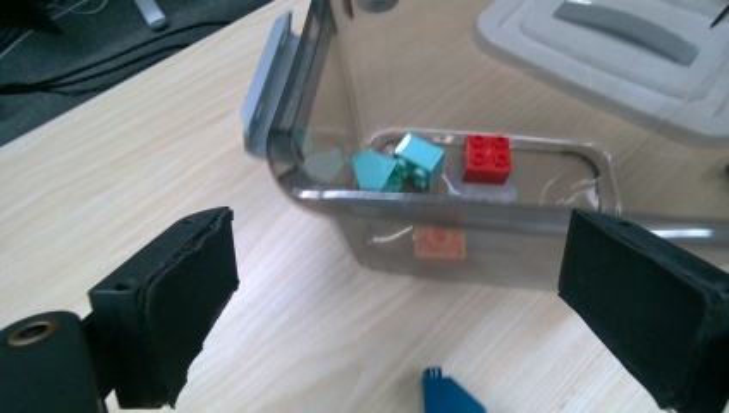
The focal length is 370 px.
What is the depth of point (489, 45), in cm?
34.8
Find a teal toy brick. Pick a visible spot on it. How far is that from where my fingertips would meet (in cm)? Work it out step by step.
Where the fingertips would meet: at (396, 231), depth ≈ 11.4 cm
Teal toy brick: at (422, 155), depth ≈ 26.7 cm
Forward = object depth - fingertip depth = 26.7 - 11.4 = 15.3 cm
Right of the fingertips ≈ 3.2 cm
Down from the fingertips ≈ -4.4 cm
Straight-line distance = sqrt(forward^2 + right^2 + down^2) = sqrt(15.3^2 + 3.2^2 + (-4.4)^2) = 16.2 cm
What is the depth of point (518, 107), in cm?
32.6
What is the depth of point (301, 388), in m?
0.23
